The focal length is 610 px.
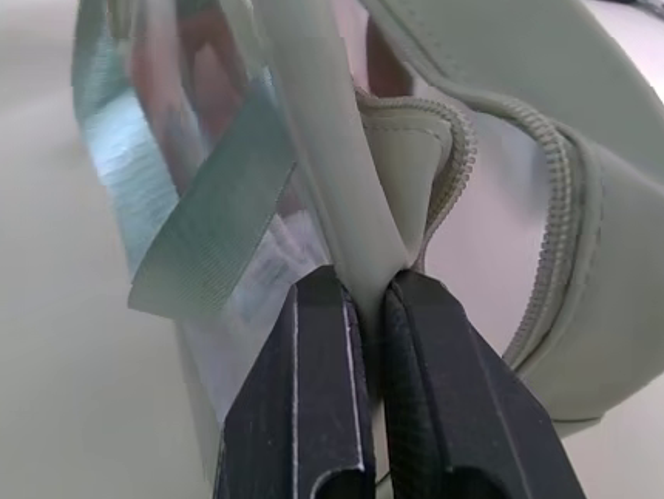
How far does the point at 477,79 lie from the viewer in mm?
124

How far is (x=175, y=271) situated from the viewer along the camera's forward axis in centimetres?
14.0

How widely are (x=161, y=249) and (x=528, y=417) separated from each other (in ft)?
0.317

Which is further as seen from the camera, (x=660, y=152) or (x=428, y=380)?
(x=660, y=152)

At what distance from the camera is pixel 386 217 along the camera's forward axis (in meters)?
0.090

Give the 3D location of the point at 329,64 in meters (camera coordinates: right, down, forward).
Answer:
(0.000, -0.027, 0.091)

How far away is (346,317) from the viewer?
77mm

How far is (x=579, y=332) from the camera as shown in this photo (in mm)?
104

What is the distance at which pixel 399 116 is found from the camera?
0.329 feet

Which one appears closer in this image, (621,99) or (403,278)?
(403,278)

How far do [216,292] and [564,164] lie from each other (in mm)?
77

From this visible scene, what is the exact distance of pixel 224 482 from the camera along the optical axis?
0.196ft

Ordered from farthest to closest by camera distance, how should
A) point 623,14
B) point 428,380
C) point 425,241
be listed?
point 623,14 > point 425,241 > point 428,380

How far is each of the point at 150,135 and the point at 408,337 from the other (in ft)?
0.477

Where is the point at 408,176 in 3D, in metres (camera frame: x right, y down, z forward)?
(0.012, -0.011, 0.098)

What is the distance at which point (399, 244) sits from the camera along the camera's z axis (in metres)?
0.089

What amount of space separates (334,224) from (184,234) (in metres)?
0.056

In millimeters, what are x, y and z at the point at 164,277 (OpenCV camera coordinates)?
(-39, 6, 142)

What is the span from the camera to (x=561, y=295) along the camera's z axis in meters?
0.099

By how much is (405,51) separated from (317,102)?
0.139ft

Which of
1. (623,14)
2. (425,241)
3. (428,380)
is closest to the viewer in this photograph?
(428,380)

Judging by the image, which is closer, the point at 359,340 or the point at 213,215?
the point at 359,340

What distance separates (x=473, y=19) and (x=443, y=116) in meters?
0.045
